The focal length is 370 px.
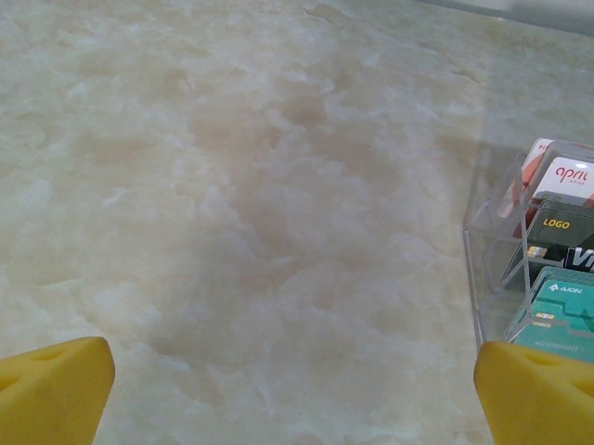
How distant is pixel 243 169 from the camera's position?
0.266 meters

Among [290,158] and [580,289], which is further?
[290,158]

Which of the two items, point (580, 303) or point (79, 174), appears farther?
point (79, 174)

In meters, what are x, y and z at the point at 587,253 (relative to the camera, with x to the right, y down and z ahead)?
(0.177, 0.017, 0.215)

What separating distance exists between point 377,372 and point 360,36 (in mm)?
314

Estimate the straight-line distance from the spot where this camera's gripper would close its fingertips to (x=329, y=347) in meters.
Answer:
0.128

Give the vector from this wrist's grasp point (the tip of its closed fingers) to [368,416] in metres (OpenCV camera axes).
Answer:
(0.042, 0.071, 0.106)

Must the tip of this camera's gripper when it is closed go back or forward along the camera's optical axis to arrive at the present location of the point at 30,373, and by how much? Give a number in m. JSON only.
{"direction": "back", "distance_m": 0.022}

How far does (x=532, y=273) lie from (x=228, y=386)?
183 mm

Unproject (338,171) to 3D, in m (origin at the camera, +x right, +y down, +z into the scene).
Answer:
(0.036, -0.041, 0.278)

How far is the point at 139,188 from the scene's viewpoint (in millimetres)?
247

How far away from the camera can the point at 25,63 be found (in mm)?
286

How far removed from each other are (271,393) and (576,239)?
19.7 cm

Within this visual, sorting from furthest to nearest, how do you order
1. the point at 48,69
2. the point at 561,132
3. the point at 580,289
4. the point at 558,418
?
the point at 561,132 > the point at 48,69 > the point at 580,289 > the point at 558,418

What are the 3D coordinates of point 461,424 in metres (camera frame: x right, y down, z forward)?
(0.097, 0.113, 0.205)

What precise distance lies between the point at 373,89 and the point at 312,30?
0.093 meters

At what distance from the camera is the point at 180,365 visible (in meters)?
0.199

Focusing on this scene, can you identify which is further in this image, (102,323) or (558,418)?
(102,323)

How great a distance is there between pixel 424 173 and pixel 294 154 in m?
0.104

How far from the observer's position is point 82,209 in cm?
23.4

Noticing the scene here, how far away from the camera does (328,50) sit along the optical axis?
34.5cm

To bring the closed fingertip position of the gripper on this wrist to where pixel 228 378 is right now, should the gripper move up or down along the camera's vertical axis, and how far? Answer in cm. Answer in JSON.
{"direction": "down", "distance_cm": 5.0}

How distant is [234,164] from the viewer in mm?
267

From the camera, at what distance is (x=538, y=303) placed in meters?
0.203

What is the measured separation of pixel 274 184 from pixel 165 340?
0.412ft

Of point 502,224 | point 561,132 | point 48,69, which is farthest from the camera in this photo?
point 561,132

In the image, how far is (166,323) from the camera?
8.21 inches
